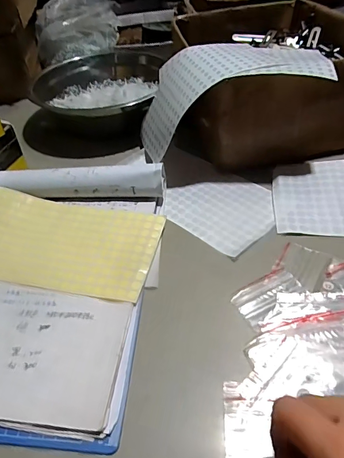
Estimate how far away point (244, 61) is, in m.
0.46
